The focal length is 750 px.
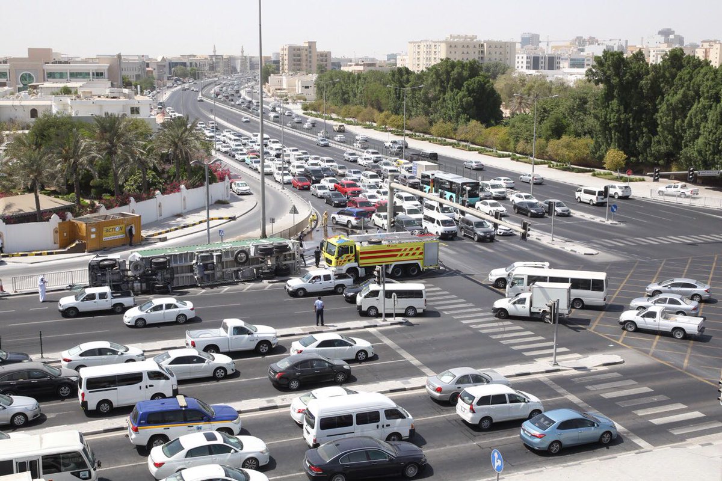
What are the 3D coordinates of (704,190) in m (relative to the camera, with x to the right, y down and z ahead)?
(34.97, -5.06, 75.94)

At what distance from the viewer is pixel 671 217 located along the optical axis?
6353cm

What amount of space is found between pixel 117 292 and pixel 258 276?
9282mm

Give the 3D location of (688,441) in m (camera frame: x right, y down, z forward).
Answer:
(10.45, 6.41, 23.83)

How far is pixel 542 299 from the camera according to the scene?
3475cm

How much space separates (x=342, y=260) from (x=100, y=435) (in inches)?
811

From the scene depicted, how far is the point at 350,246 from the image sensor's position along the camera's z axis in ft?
138

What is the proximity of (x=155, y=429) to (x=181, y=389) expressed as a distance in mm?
5387

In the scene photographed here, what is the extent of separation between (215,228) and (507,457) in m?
39.9

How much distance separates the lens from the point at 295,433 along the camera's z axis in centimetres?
2370

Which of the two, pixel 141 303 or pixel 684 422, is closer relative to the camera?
pixel 684 422

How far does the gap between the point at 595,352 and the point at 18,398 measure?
22592mm

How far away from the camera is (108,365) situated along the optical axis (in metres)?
25.6

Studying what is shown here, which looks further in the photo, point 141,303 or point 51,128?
point 51,128

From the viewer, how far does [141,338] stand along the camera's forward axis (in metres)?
33.1

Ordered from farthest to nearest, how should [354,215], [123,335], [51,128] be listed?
[51,128], [354,215], [123,335]

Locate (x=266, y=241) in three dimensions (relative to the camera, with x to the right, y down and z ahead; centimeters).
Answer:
(-562, 5, 4419)

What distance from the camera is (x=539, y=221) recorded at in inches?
2405

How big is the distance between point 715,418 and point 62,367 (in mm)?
23384

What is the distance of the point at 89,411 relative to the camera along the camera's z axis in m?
24.7

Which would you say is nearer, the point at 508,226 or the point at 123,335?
the point at 123,335

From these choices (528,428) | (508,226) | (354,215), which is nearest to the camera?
(528,428)

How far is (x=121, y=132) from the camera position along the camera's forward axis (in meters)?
60.5
